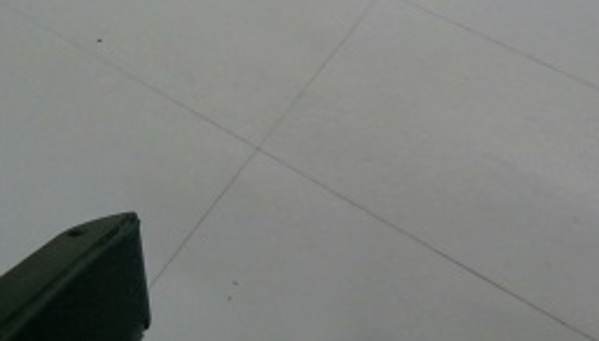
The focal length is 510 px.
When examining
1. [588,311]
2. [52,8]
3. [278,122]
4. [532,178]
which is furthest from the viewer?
[52,8]

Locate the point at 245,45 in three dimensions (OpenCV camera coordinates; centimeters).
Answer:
(-2.2, -5.2, 22.2)

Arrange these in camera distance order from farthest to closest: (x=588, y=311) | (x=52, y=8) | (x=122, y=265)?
(x=52, y=8) → (x=588, y=311) → (x=122, y=265)

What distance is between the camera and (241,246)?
18.2 cm

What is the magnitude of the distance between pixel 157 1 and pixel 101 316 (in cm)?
19.2

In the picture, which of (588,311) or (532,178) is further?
(532,178)

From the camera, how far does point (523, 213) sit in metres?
0.177

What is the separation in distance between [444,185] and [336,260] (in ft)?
0.160

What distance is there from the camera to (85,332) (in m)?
0.070

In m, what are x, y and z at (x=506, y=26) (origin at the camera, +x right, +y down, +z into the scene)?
(0.089, -0.062, 0.214)

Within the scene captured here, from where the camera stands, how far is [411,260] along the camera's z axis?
17.3 cm

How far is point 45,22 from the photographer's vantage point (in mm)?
237

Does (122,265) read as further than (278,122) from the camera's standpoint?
No

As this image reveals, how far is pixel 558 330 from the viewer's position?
158mm

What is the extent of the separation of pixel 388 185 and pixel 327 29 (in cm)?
7.7

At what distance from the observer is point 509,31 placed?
0.213m

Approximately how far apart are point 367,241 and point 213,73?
96mm

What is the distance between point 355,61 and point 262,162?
59 mm

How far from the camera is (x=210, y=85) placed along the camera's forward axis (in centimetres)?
21.4

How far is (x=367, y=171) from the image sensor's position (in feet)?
0.624

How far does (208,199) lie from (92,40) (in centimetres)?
9.4

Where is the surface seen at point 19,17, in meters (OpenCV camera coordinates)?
(-0.122, -0.067, 0.239)

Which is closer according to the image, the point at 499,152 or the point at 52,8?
the point at 499,152
